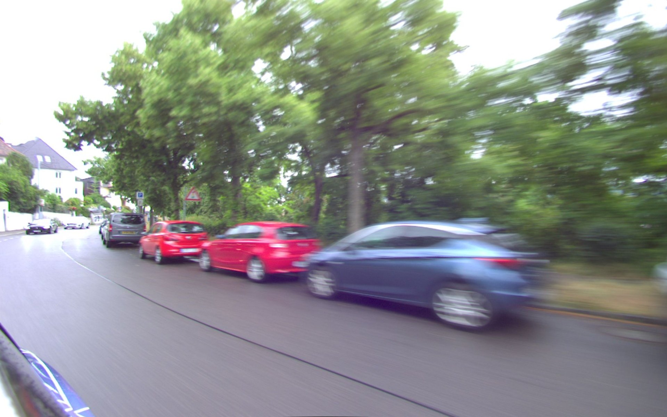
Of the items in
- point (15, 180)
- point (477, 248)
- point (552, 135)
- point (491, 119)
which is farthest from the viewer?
point (15, 180)

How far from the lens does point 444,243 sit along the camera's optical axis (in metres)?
4.75

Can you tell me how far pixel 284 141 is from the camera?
10616mm

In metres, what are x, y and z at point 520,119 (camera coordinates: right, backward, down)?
(3.48, -6.27, -1.55)

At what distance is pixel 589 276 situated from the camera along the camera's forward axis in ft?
22.0

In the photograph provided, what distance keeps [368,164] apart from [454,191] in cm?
601

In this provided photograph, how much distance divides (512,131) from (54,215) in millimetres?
62701

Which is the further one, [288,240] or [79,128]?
[79,128]

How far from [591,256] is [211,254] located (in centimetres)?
1013

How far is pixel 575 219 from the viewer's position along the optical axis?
12277mm

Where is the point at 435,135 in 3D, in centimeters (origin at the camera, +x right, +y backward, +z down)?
(250, -805, -163)

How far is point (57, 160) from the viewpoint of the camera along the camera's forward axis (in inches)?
2738

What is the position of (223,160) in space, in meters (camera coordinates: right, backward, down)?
(-4.25, -14.13, -1.88)

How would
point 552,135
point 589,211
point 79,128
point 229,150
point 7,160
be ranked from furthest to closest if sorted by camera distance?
1. point 7,160
2. point 79,128
3. point 229,150
4. point 589,211
5. point 552,135

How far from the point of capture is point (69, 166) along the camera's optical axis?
70.4 m

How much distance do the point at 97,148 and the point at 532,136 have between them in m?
20.5

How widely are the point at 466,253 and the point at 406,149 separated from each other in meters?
4.49

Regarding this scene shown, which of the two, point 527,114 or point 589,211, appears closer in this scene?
point 527,114

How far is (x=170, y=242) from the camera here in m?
11.5

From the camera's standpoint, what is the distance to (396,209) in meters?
13.1

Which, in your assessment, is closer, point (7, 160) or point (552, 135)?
point (552, 135)

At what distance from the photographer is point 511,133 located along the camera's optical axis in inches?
273

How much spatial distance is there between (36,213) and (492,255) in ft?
186
